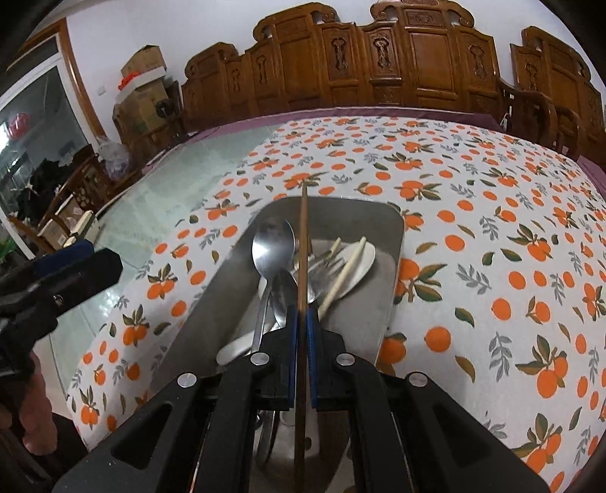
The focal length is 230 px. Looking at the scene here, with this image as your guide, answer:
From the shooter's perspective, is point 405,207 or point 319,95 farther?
point 319,95

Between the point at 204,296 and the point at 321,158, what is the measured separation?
303mm

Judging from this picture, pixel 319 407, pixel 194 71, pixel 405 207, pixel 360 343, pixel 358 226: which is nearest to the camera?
pixel 319 407

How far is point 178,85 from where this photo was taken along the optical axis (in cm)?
135.9

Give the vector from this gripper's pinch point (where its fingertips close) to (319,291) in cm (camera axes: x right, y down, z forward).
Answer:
(1.2, -1.1, 3.9)

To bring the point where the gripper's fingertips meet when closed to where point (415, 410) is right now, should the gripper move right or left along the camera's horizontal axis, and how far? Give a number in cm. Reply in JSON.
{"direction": "right", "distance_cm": 3.3}

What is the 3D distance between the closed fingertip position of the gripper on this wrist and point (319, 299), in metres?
0.039

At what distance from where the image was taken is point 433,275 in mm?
178

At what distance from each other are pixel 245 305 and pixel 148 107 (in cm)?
193.7

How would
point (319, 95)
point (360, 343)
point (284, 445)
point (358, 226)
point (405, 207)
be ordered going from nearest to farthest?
point (284, 445), point (360, 343), point (358, 226), point (405, 207), point (319, 95)

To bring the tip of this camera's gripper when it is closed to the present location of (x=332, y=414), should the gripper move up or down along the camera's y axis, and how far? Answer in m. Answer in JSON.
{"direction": "down", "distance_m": 0.067}

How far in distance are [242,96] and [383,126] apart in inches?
47.86

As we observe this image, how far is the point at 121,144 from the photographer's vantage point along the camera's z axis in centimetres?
125.2

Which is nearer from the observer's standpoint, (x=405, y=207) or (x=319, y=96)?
(x=405, y=207)

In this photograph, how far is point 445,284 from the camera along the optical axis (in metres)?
0.168

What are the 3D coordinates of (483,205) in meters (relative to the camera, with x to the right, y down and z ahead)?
(0.219, -0.061, 0.213)

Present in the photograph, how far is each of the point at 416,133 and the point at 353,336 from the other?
16.29 inches

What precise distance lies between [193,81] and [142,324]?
6.114 feet

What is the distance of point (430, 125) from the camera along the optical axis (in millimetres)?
397

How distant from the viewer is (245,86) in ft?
3.802

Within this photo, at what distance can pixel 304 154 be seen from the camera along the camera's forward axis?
39.1 cm

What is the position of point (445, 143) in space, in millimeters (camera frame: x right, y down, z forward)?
(262, -204, 330)

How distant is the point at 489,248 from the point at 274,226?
8.19 inches

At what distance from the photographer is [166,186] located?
0.508 meters

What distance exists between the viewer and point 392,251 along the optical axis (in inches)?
7.52

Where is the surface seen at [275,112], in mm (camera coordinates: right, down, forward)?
(-157, -850, 1194)

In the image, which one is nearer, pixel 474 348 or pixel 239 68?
pixel 474 348
